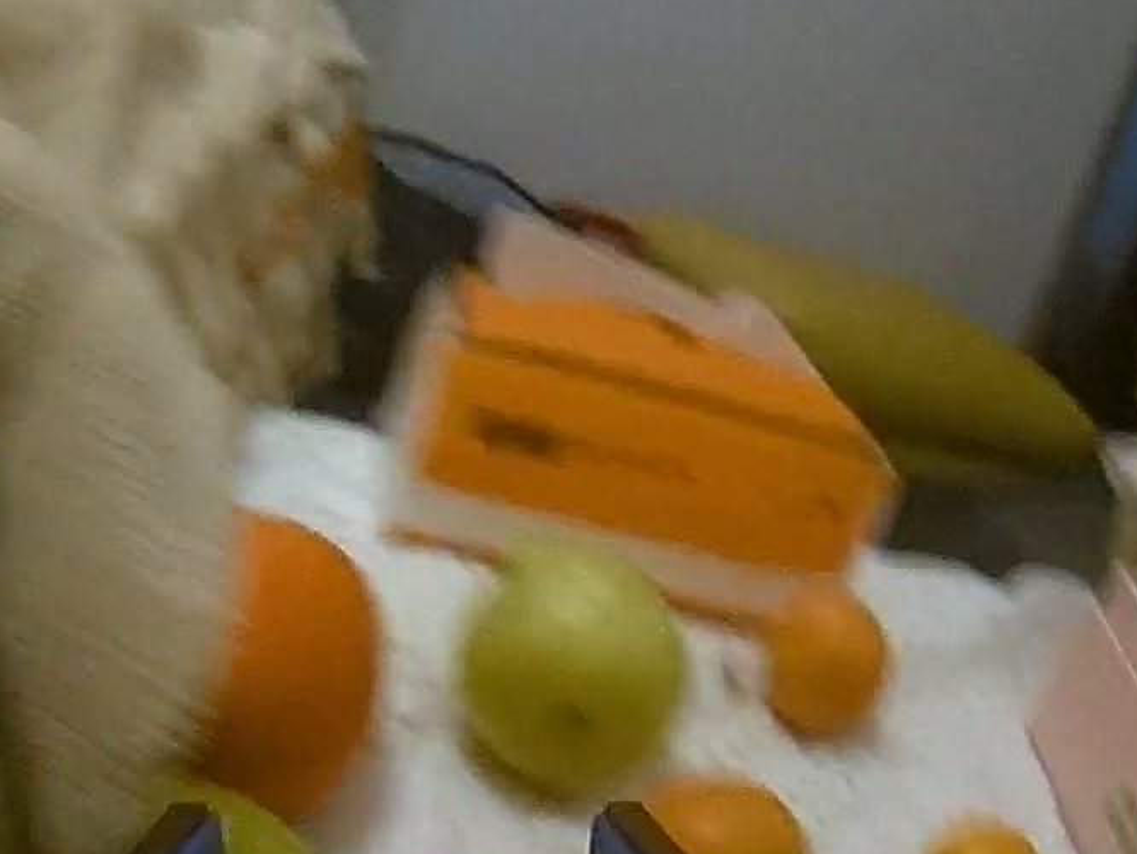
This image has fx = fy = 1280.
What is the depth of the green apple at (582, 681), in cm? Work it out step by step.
Actual span ≈ 5.7 cm
Endpoints: (460, 645), (682, 711)
Apparent span = sqrt((682 - 460)^2 + (711 - 645)^2) = 232 px
Distance from the camera = focal length * actual span / apparent span = 1280 * 5.7 / 232 = 31.4 cm
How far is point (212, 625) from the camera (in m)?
0.155
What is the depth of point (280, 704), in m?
0.254
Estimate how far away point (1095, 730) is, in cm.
36.5
